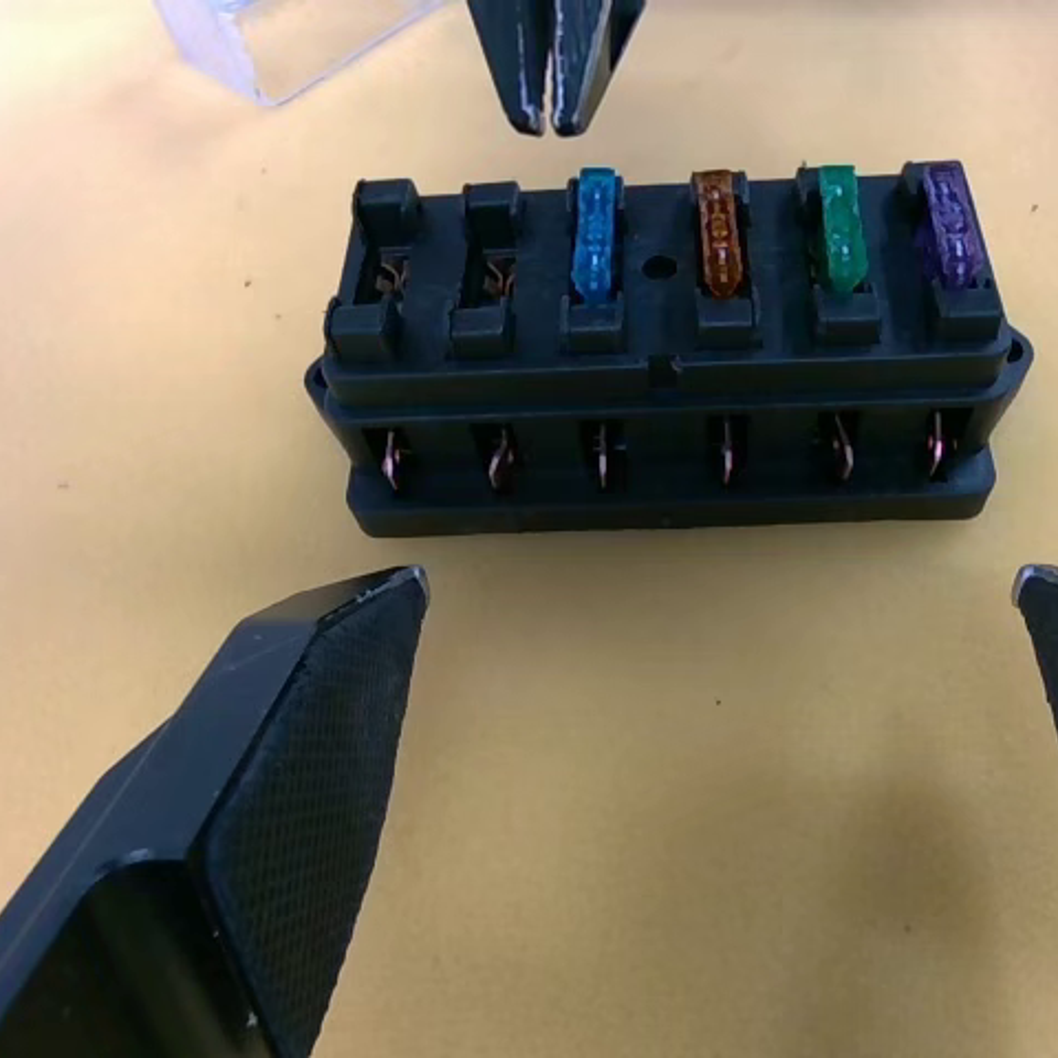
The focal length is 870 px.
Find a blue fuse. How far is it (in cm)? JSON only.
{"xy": [594, 243], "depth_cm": 11.4}
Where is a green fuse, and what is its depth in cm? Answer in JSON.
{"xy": [845, 247], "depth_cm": 11.1}
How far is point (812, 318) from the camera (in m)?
0.111
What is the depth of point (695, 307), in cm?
11.5
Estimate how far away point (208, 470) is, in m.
0.141
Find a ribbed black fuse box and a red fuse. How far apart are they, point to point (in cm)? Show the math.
Ribbed black fuse box: pixel (721, 347), depth ≈ 11.1 cm
Red fuse: pixel (721, 258), depth ≈ 11.2 cm
Difference in the image plane ≈ 1.2 cm
Depth difference = 11.2 − 11.1 = 0.1 cm
Total distance = √(difference in the image plane² + depth difference²) = √(1.2² + 0.1²) = 1.2 cm
